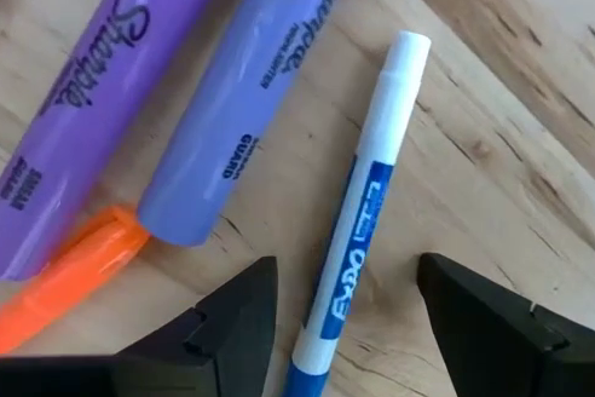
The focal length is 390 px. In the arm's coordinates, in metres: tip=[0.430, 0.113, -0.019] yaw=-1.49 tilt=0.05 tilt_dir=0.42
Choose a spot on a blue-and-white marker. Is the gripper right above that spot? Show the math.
Blue-and-white marker: pixel (358, 228)
Where the gripper would land: (355, 270)
Gap right in the picture ≈ -0.001 m
Gap up in the picture ≈ 0.019 m
Picture right, in the arm's axes = (cos(yaw), sin(yaw)) = (cos(-1.49), sin(-1.49)) = (0.081, -0.997)
Picture up, in the arm's axes = (-sin(yaw), cos(yaw)) = (0.997, 0.081)
Move = gap right × picture right + gap up × picture up = -0.001 × (0.081, -0.997) + 0.019 × (0.997, 0.081) = (0.019, 0.003) m
Goal = tip + move = (0.430, 0.113) + (0.019, 0.003) = (0.449, 0.116) m
Distance to move = √(0.019² + 0.003²) = 0.019 m
Lined up (within 0.02 m)? 0.019 < 0.02, so yes
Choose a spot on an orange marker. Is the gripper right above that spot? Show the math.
Orange marker: pixel (53, 287)
Where the gripper would land: (355, 270)
Gap right in the picture ≈ -0.073 m
Gap up in the picture ≈ 0.004 m
Picture right, in the arm's axes = (cos(yaw), sin(yaw)) = (cos(-1.49), sin(-1.49)) = (0.081, -0.997)
Picture up, in the arm's axes = (-sin(yaw), cos(yaw)) = (0.997, 0.081)
Move = gap right × picture right + gap up × picture up = -0.073 × (0.081, -0.997) + 0.004 × (0.997, 0.081) = (-0.002, 0.073) m
Goal = tip + move = (0.430, 0.113) + (-0.002, 0.073) = (0.428, 0.186) m
Distance to move = √((-0.002)² + 0.073²) = 0.073 m
Lined up (within 0.02 m)? 0.073 ≥ 0.02, so no
